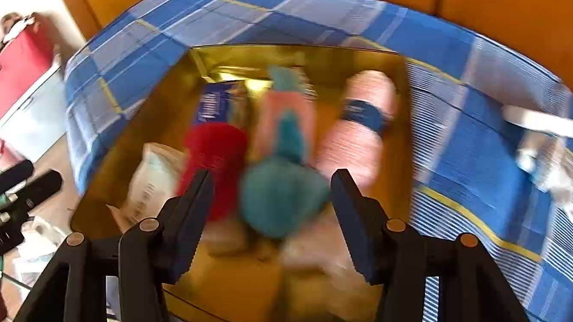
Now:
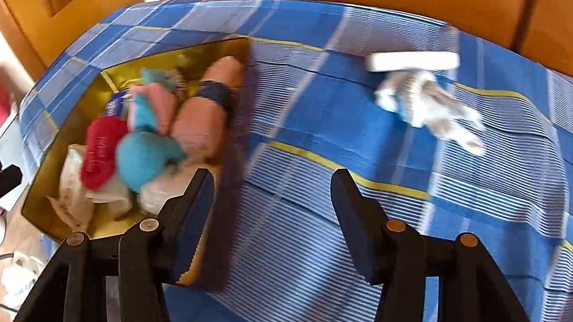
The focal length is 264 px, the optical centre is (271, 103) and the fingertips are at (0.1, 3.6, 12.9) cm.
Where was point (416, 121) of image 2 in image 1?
[544, 186]
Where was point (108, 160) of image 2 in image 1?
[226, 189]
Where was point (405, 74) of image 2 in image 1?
[546, 138]
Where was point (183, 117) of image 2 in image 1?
[335, 145]
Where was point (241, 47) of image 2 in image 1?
[390, 64]
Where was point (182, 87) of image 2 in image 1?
[312, 95]
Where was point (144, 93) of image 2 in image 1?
[287, 104]
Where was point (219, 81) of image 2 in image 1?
[376, 106]
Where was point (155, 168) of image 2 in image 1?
[306, 214]
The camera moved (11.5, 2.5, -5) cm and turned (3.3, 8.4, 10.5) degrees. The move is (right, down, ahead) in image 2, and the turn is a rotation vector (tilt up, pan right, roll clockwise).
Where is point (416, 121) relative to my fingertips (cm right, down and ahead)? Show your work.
Match in image 1: (544, 186)
Lens distortion: too large to triangulate
Depth ≈ 22.1 cm
Right of the camera ≈ 13.6 cm
Down from the camera ≈ 1.7 cm
Offset = (right, down, depth) − fingertips = (13.6, 1.7, 22.1) − (0.1, 3.6, 12.9) = (13.5, -1.9, 9.2) cm
Between the fingers? no
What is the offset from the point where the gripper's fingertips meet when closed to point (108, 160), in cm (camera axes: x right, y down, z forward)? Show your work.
Match in image 1: (226, 189)
Lens distortion: too large to triangulate
Depth ≈ 22.1 cm
Right of the camera ≈ -16.2 cm
Down from the camera ≈ 5.6 cm
Offset = (right, down, depth) − fingertips = (-16.2, 5.6, 22.1) − (0.1, 3.6, 12.9) = (-16.3, 2.0, 9.2) cm
Between the fingers? no
